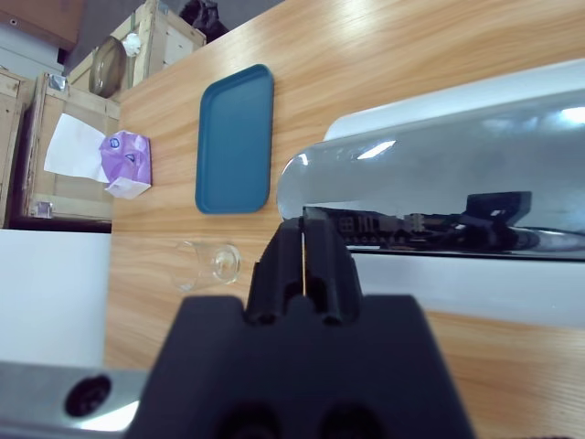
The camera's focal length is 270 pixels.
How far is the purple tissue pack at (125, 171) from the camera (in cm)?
60.0
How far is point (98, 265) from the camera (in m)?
0.730
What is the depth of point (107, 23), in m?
2.647
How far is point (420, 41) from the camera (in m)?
0.309
